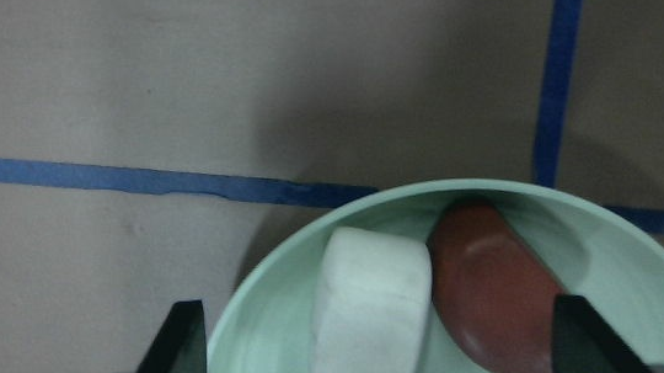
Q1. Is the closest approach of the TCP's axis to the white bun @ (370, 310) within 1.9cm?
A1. Yes

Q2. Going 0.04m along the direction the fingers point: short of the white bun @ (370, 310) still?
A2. No

